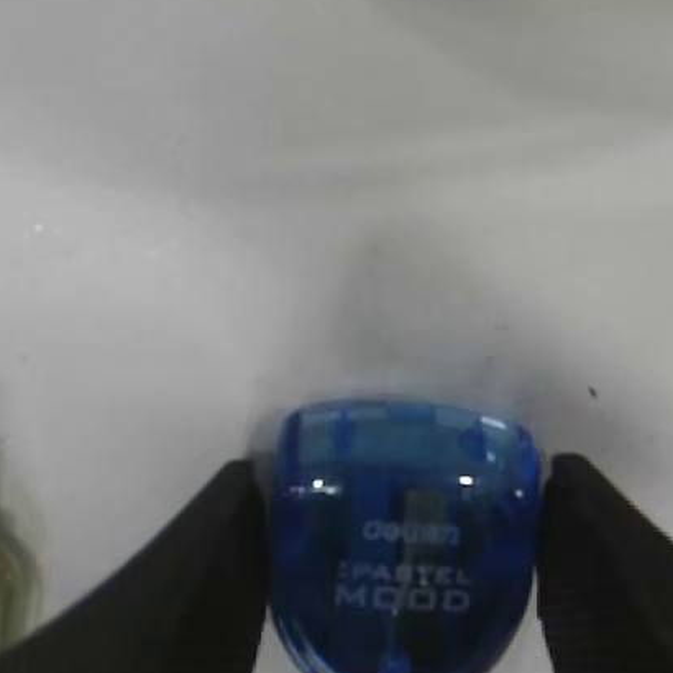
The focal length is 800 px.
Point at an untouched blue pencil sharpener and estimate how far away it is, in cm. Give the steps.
Pixel: (406, 511)
Opposite edges: (273, 549), (532, 565)
Apparent span = √((532 − 273)² + (565 − 549)²) = 259 px
Real span ≈ 3.5 cm
Distance = focal length × real span / apparent span = 800 × 3.5 / 259 = 10.8 cm
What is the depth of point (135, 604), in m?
0.079
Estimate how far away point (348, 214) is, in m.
0.119
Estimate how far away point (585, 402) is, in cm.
12.4
